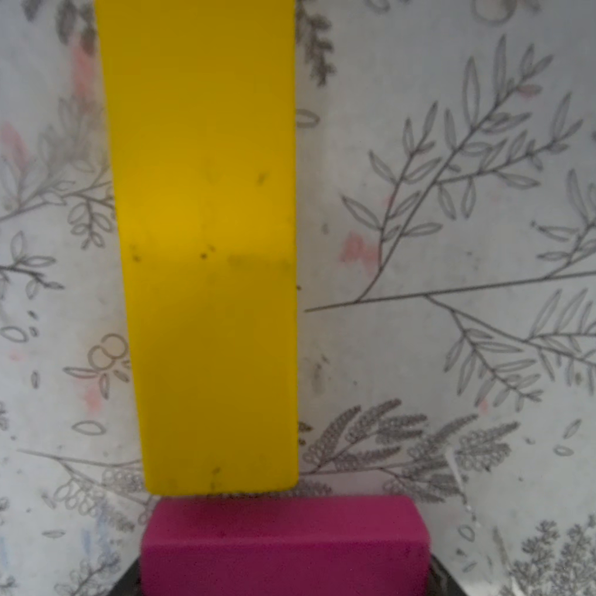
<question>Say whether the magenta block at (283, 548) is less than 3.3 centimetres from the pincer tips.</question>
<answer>Yes.</answer>
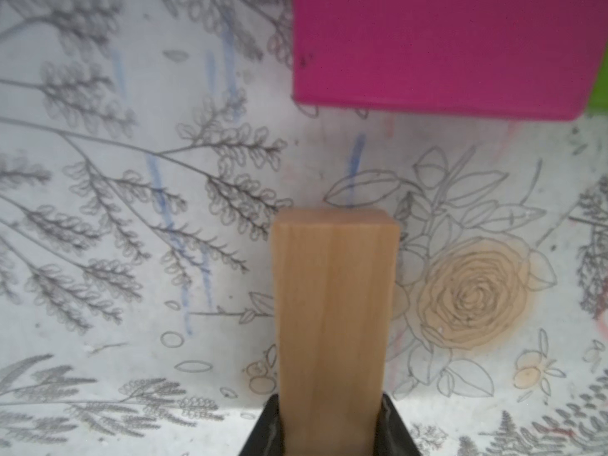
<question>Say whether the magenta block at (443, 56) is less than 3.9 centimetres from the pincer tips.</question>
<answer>No.</answer>
